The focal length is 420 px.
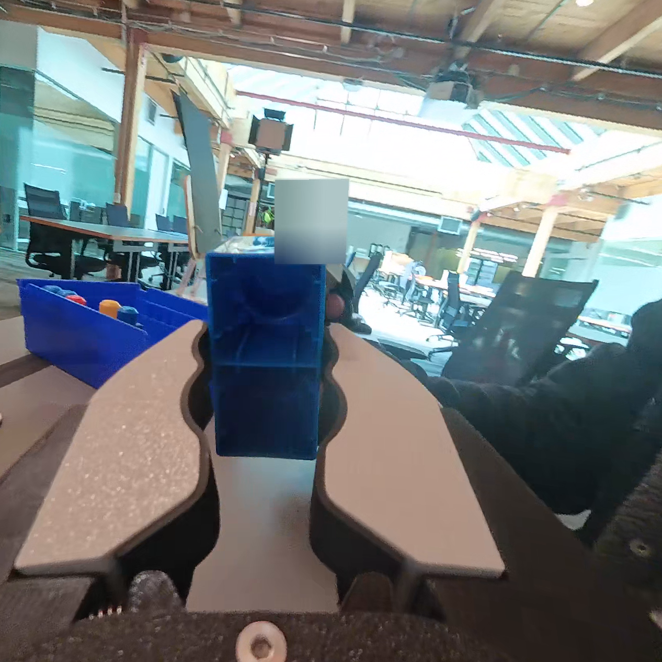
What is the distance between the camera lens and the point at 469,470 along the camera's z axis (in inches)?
3.19

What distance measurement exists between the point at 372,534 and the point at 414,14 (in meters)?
5.542

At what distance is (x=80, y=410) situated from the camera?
0.082 metres

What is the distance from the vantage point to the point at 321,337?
0.119 metres

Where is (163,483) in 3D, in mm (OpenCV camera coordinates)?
(-29, 27, 68)

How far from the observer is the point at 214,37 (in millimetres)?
4918

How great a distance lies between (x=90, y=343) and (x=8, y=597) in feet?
1.630

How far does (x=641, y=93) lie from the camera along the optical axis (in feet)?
15.952

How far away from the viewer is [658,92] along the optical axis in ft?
15.954

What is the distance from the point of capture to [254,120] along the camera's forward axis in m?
3.280

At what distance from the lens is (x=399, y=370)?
0.109m

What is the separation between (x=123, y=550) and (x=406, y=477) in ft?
0.161

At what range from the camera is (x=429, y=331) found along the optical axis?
488.9 centimetres

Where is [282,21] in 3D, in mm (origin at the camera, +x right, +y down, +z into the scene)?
(-584, -3364, 4849)

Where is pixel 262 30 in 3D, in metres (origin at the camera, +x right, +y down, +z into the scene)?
(-0.816, -3.313, 4.873)

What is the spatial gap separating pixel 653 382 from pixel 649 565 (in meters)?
0.154
